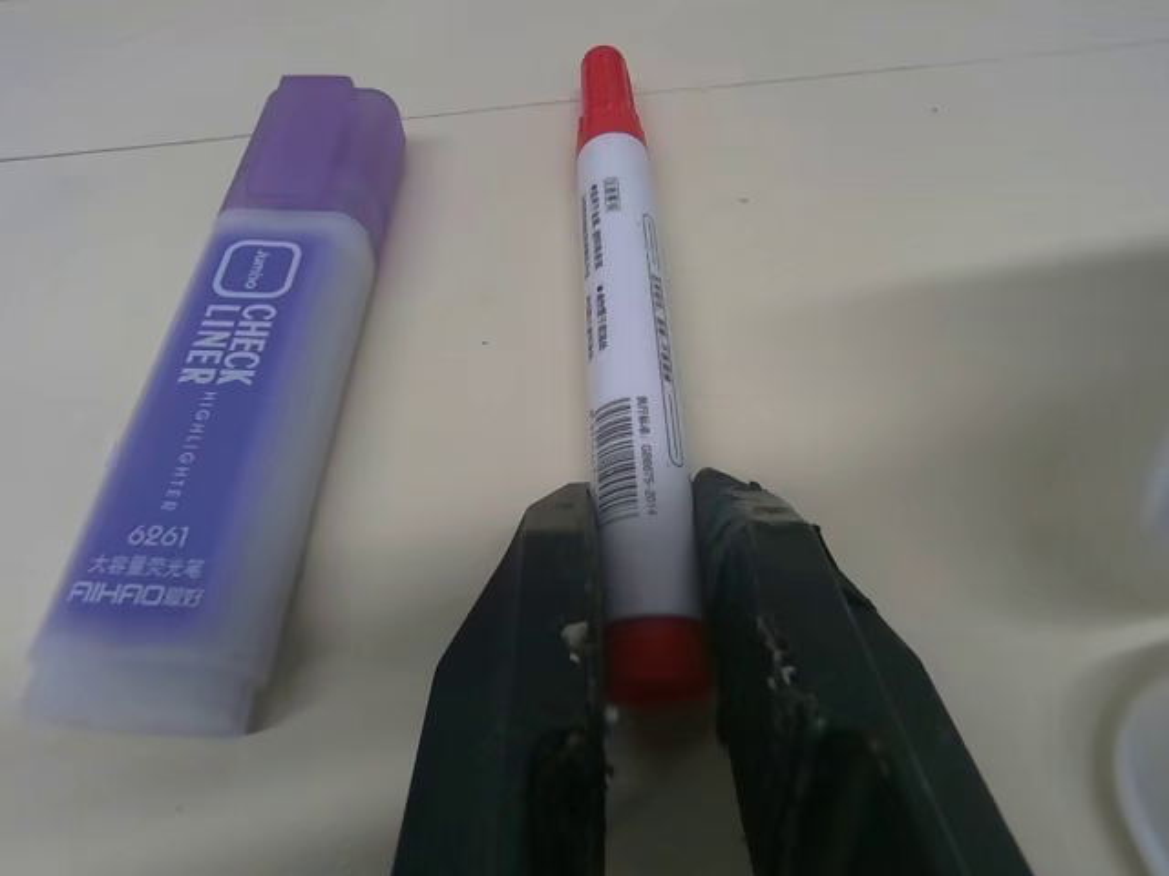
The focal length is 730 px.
depth to the lilac marker near [209, 455]	0.091 m
grip width for the red marker near [634, 385]	0.013 m
